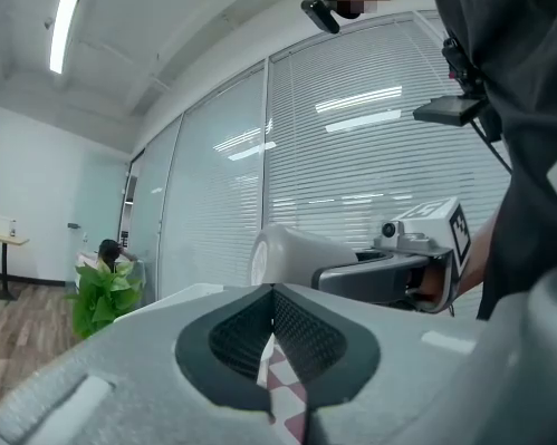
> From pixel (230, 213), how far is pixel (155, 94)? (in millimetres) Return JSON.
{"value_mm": 3438}
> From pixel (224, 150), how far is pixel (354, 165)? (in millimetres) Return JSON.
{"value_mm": 855}
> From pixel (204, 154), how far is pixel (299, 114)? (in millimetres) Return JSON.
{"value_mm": 802}
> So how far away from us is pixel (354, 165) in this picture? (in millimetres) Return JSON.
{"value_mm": 645}
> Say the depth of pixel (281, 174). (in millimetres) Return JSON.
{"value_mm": 814}
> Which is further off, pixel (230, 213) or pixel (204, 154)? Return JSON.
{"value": "pixel (204, 154)"}
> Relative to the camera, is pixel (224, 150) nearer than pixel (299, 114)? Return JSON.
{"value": false}
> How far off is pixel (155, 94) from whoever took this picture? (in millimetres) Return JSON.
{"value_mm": 2266}
